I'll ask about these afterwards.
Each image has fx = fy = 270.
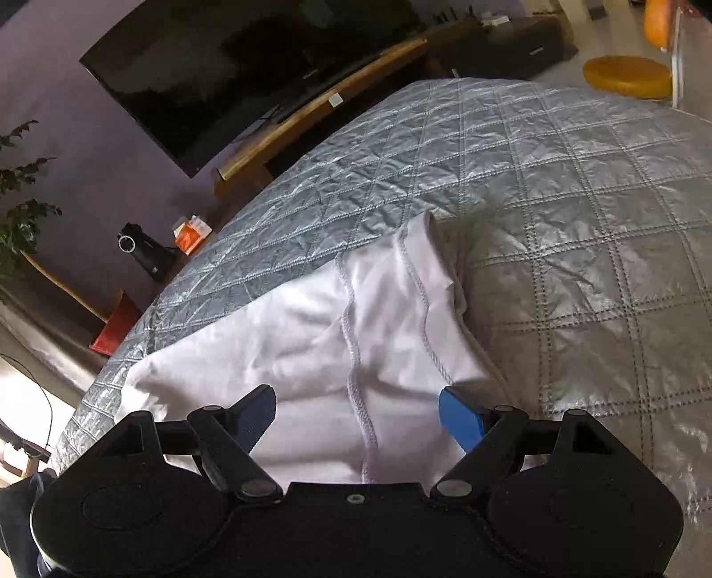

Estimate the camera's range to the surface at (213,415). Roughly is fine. 4in
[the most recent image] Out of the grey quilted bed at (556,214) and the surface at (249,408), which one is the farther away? the grey quilted bed at (556,214)
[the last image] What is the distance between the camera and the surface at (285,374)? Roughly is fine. 7in
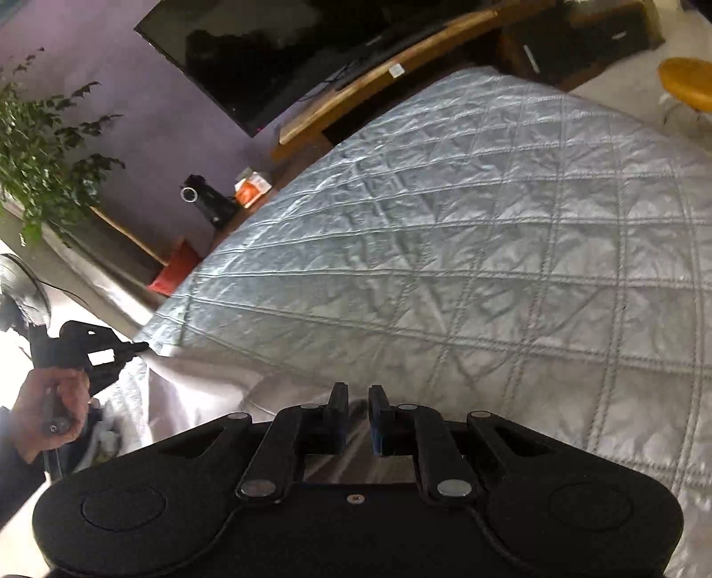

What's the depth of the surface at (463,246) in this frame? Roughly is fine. 7in
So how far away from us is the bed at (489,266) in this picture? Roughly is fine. 7in
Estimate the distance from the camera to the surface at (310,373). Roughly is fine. 8in
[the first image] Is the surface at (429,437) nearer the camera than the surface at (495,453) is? no
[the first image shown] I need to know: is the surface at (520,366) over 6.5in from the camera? no
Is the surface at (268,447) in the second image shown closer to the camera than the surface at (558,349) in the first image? yes
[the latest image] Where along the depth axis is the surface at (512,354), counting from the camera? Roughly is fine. 5in
